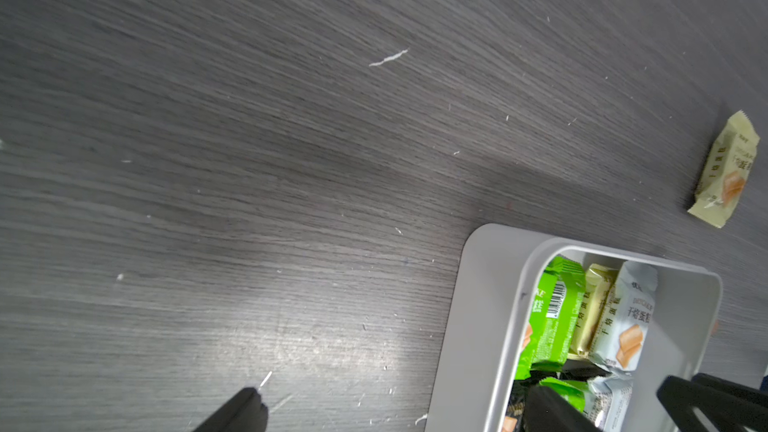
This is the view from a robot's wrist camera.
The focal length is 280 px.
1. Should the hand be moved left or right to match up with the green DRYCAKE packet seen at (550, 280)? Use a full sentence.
To reach the green DRYCAKE packet seen at (550, 280), the hand has to go right.
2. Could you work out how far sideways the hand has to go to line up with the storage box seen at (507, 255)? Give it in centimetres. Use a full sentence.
Relative to the jaws, the side-to-side position of the storage box seen at (507, 255) is 6.6 centimetres right.
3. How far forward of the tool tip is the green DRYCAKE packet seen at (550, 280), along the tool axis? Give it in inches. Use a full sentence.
The approach depth from the fingertips to the green DRYCAKE packet seen at (550, 280) is about 3.3 inches.
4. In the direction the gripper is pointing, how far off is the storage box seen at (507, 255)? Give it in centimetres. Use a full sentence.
The remaining forward travel before the fingers are even with the storage box seen at (507, 255) is 7.2 centimetres.
